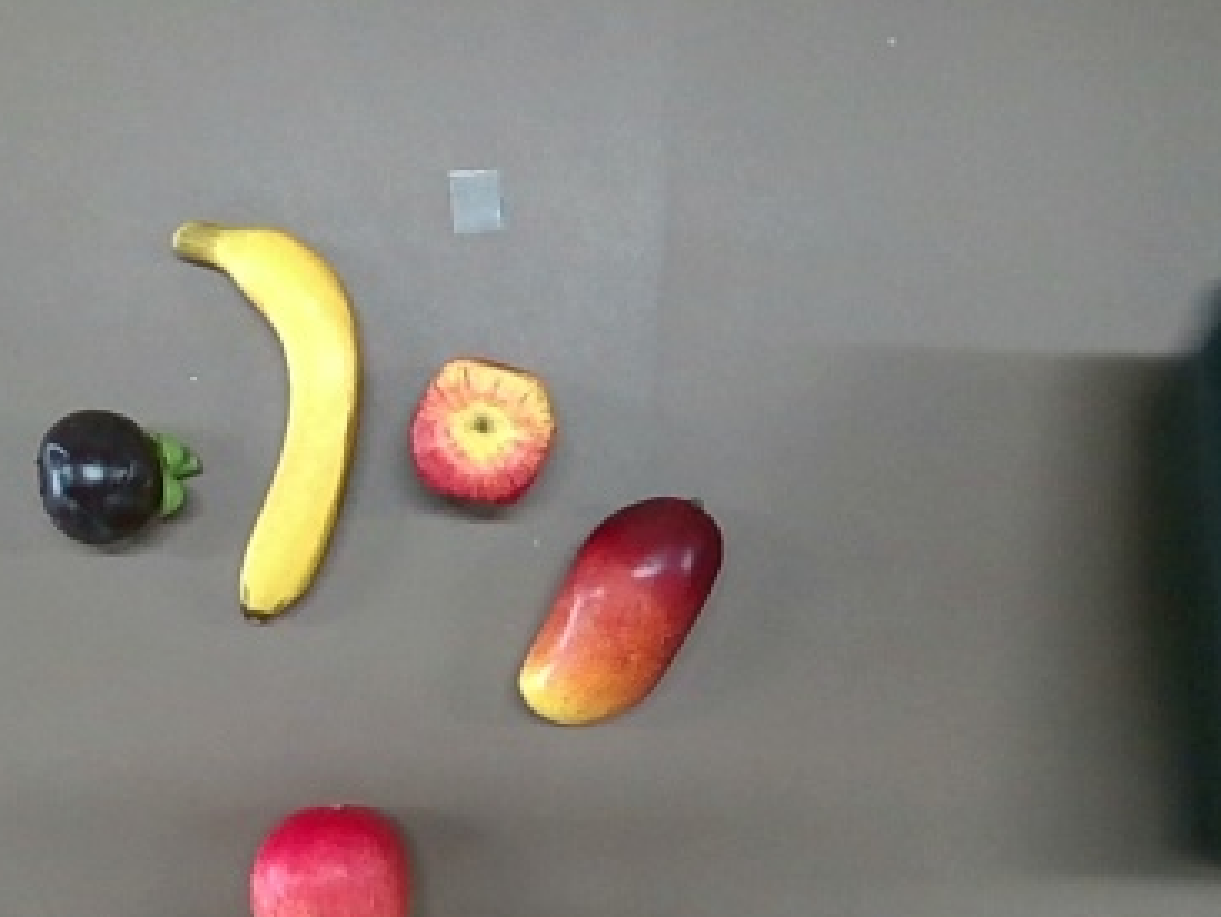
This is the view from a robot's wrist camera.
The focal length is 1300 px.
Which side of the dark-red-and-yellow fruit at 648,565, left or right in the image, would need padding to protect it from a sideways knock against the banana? left
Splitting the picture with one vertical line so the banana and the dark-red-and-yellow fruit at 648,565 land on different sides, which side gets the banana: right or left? left
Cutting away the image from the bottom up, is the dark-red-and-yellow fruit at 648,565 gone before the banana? yes
